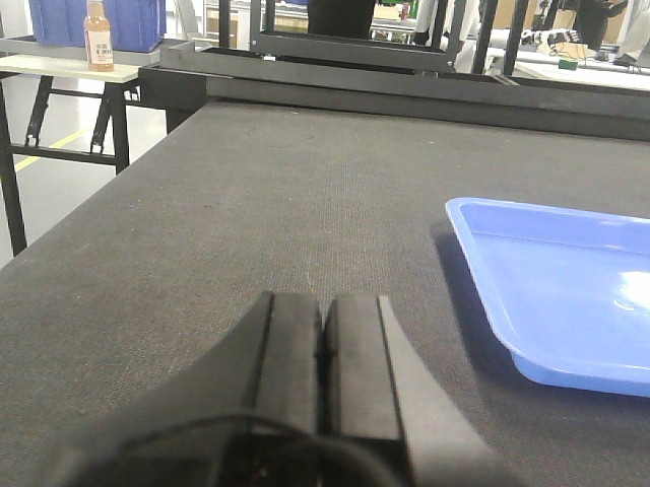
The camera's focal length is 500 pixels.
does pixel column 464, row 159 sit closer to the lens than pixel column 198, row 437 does no
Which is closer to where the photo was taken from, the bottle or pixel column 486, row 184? pixel column 486, row 184
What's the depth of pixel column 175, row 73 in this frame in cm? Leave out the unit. 97.1
